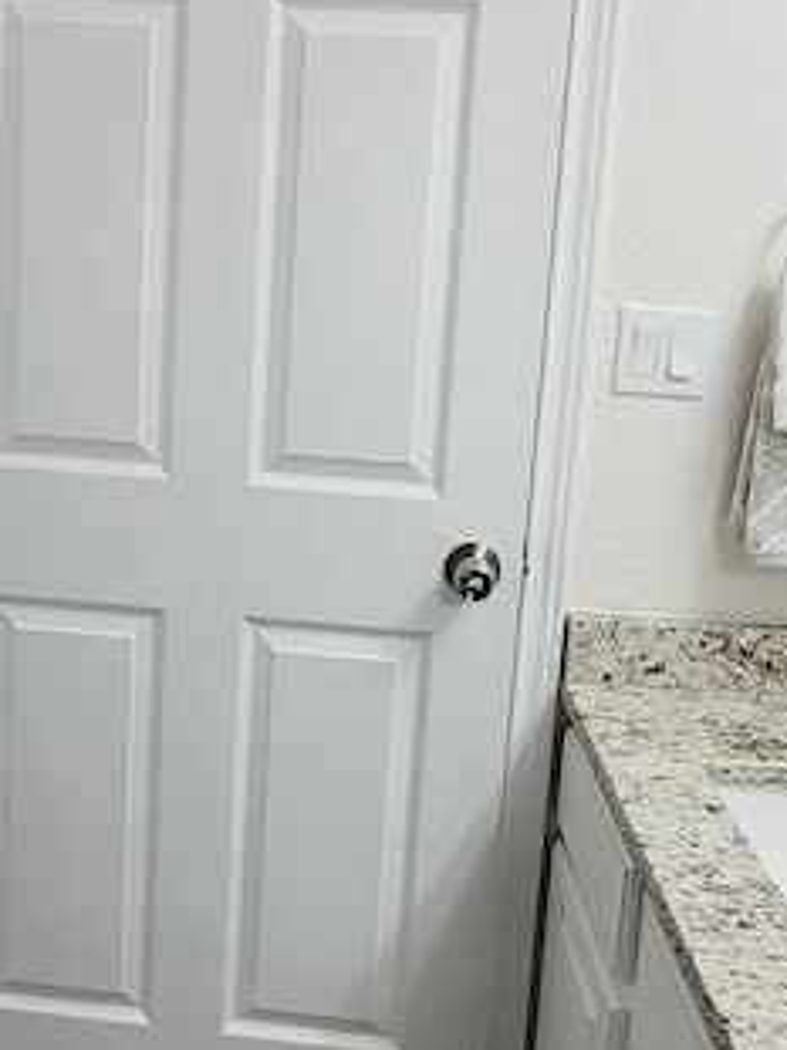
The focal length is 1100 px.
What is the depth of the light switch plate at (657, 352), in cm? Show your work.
Edges: (614, 352), (714, 352)
Real span ≈ 12.8 cm
Span in pixels = 714 − 614 = 100 px
Distance from the camera = focal length × real span / span in pixels = 1100 × 12.8 / 100 = 140.8 cm
